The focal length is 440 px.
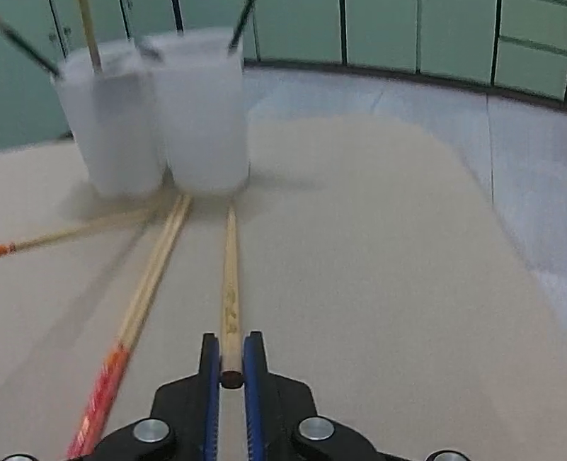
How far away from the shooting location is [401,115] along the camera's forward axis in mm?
1643

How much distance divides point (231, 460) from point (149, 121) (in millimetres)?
251

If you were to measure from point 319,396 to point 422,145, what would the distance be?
0.929 feet

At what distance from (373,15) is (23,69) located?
151.4 cm

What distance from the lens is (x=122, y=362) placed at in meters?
0.225

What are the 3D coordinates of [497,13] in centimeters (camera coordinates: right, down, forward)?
(96.2, -92.9, 156.2)

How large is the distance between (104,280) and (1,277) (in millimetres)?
95

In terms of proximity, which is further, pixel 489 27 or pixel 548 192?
pixel 489 27

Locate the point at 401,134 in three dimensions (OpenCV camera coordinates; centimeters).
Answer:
(12.1, -9.7, 42.5)

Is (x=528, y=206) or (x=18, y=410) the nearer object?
(x=18, y=410)

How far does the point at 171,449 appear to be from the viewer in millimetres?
73

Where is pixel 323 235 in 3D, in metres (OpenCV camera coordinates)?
(0.029, 0.003, 0.307)

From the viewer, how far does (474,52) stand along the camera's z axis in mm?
1723

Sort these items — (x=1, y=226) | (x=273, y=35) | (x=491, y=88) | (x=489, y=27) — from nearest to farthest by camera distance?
(x=1, y=226) → (x=489, y=27) → (x=491, y=88) → (x=273, y=35)

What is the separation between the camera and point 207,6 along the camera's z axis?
2.078 metres

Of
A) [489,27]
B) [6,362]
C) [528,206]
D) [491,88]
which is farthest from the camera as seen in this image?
[491,88]

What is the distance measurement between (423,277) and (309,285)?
0.075 metres

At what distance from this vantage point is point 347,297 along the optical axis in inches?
10.29

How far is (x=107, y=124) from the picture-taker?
30.8 cm

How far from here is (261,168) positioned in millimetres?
384

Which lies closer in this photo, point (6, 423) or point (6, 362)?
point (6, 423)

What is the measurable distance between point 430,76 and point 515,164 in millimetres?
752

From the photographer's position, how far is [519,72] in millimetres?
1680
